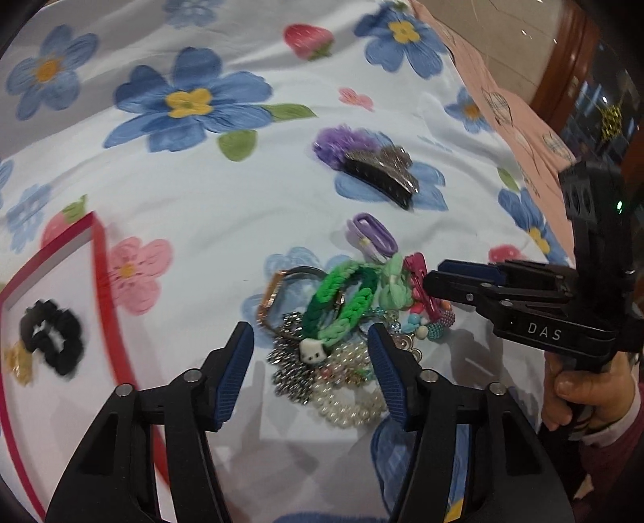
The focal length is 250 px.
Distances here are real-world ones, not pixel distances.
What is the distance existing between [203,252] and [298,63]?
0.448m

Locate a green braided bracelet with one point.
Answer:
(342, 302)

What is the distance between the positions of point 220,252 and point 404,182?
0.651 feet

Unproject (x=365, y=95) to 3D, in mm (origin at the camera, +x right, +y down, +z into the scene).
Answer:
(116, -360, 429)

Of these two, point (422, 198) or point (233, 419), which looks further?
point (422, 198)

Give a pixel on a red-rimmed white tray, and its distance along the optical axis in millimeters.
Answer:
[103,274], 156 millimeters

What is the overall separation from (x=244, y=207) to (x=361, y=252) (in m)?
0.114

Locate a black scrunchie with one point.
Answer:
(52,342)

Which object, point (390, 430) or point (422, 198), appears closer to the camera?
point (390, 430)

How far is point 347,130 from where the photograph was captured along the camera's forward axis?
0.926 ft

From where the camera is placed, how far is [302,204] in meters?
0.234

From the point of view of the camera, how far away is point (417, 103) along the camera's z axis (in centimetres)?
44.1

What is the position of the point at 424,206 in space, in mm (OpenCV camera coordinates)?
(132, -68, 261)

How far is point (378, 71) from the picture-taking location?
41.7cm

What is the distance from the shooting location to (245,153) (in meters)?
0.263

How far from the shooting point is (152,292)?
0.554ft

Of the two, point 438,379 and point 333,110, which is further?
point 333,110

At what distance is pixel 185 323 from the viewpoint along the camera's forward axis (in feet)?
0.528

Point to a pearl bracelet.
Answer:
(346,402)

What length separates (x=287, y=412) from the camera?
0.455ft

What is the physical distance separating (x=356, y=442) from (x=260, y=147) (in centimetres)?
30.8
